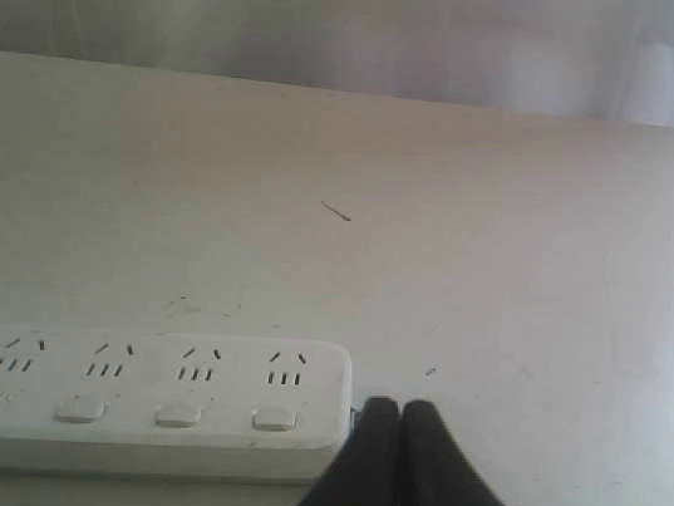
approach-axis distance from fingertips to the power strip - 5.0 in.
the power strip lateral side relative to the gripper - Left.
